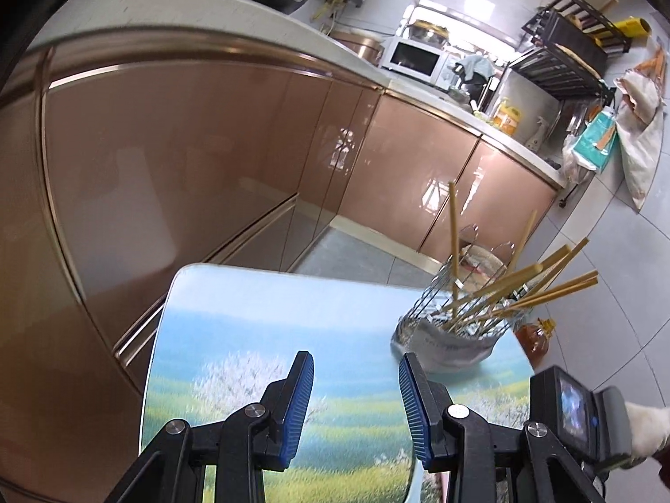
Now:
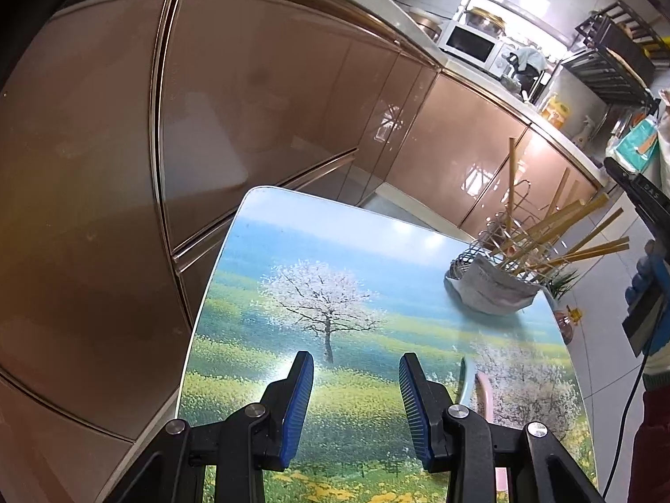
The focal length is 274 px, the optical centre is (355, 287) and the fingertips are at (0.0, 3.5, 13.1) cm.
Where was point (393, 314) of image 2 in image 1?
[333, 399]
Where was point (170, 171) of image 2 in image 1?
[87, 265]
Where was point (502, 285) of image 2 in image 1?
[453, 346]
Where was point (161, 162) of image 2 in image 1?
[70, 261]
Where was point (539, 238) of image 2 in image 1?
[488, 298]
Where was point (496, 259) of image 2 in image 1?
[445, 317]
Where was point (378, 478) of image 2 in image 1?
out of view
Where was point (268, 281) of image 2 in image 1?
[200, 383]
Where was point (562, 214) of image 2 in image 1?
[512, 277]
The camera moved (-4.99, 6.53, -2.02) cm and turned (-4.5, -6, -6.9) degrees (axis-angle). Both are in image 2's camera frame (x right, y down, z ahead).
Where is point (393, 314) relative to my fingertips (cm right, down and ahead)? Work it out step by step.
In image 1: (333, 399)
Lens distortion: too large to triangulate
Depth: about 30.7 cm
Right of the camera = (x - centre x) * depth / focal length = (393 - 355) * 30.7 / 274 = 4.3 cm
Down from the camera = (y - centre y) * depth / focal length = (314 - 287) * 30.7 / 274 = 3.0 cm
Offset = (right, down, depth) - fingertips = (4.3, 3.0, 30.7) - (0.0, 3.5, 13.1) = (4.3, -0.5, 17.6) cm
Would closing now pinch that exact spot? no
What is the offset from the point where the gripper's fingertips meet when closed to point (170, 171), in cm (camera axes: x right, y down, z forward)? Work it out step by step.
In image 1: (87, 265)
Lens distortion: too large to triangulate
Depth: about 21.0 cm
Right of the camera: about -18.6 cm
Down from the camera: about -11.7 cm
Offset = (right, down, depth) - fingertips = (-18.6, -11.7, 21.0) - (0.0, 3.5, 13.1) = (-18.6, -15.2, 7.9) cm
Would closing now pinch that exact spot? no
